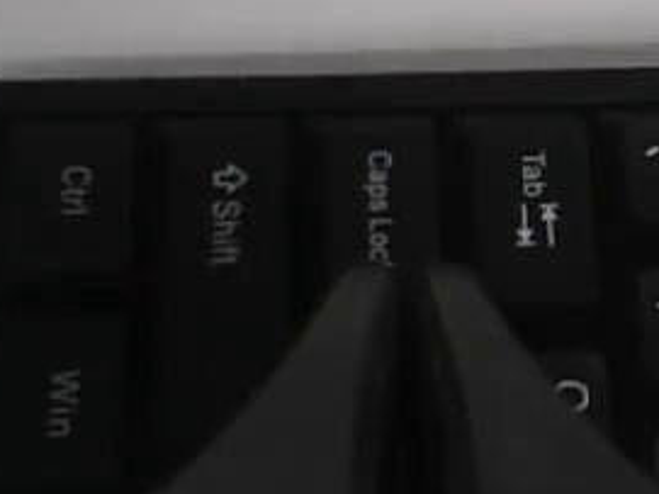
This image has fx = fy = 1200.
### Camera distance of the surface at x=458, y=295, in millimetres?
108mm

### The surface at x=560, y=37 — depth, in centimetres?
17.4cm

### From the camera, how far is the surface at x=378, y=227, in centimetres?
14.8cm

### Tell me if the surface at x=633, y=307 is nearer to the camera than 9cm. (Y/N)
N

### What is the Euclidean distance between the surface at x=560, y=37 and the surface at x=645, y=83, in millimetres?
23mm

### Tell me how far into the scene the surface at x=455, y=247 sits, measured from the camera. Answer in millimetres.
149mm

